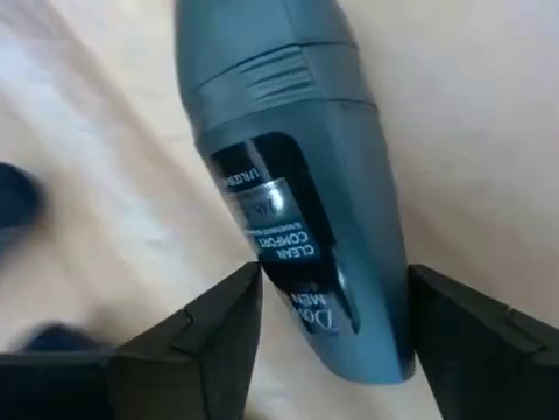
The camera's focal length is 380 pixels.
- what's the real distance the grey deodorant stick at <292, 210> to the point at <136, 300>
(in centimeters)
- 9.1 centimeters.
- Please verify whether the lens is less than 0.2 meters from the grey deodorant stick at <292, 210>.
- Yes.
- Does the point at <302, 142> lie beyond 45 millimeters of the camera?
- Yes.
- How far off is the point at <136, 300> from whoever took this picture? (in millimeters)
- 141 millimeters.
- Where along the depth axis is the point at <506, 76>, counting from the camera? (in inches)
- 3.7 inches.
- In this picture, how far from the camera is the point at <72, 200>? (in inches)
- 5.9 inches.
